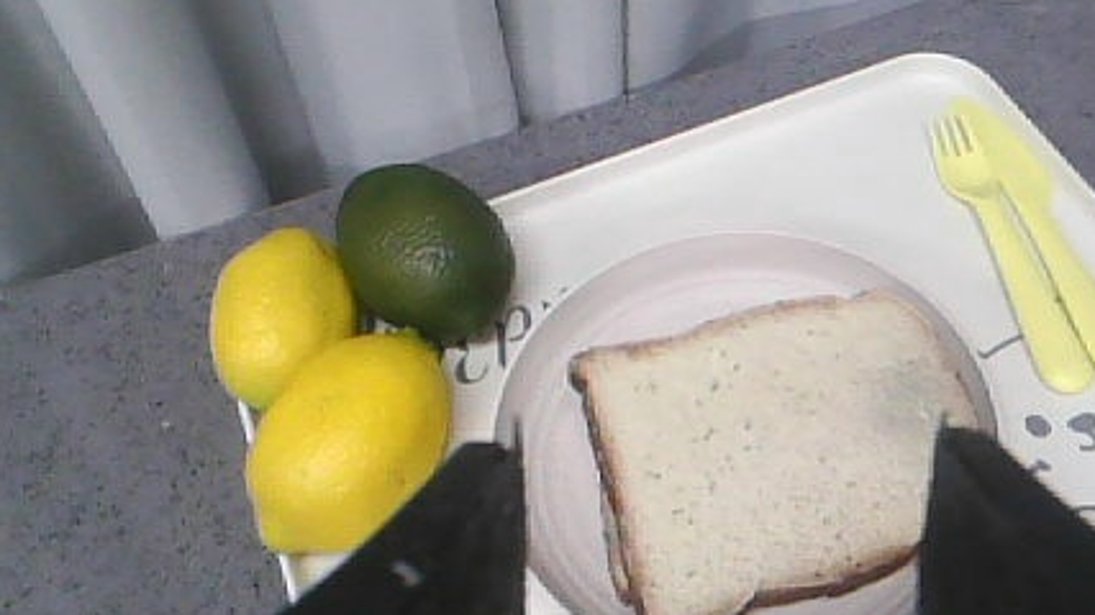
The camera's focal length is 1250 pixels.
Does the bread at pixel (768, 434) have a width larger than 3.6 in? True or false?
True
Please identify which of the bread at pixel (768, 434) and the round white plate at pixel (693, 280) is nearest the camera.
The bread
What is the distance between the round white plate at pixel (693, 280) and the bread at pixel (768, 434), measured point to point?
Roughly 112 mm
